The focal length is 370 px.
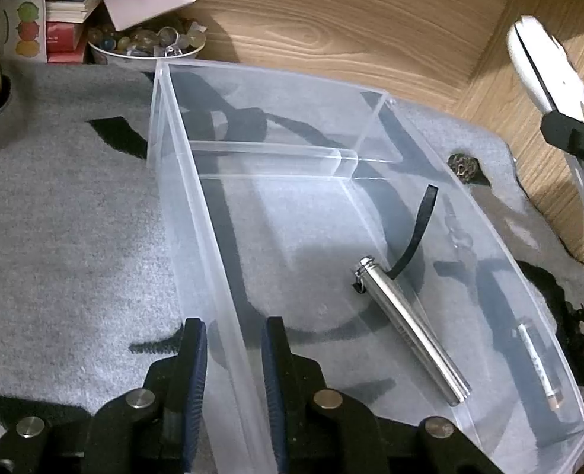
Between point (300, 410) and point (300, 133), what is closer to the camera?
point (300, 410)

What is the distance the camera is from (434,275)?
220 mm

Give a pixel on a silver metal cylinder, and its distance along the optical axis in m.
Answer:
[412, 329], 0.193 m

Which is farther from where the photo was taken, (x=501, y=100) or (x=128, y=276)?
(x=501, y=100)

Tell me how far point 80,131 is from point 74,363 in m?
0.166

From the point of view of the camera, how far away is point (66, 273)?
0.155 metres

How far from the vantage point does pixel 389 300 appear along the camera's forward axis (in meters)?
0.199

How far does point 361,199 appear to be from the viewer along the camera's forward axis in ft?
0.896

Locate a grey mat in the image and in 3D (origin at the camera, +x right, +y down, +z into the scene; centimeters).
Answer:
[29, 240], at (-13.8, 0.2, 15.7)

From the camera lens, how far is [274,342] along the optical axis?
0.102 meters

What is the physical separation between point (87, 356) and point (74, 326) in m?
0.016

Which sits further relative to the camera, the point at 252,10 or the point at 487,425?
the point at 252,10

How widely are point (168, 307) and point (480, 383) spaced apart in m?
0.186

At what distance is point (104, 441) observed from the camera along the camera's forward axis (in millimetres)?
56

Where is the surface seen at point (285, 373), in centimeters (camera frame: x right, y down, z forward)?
(-0.1, 3.5, 8.9)

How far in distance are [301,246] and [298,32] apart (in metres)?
0.283

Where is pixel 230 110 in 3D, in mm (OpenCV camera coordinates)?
(-36, -78, 212)

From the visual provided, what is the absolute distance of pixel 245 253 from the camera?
0.669 ft

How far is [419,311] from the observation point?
223mm

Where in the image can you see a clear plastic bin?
(361,151)
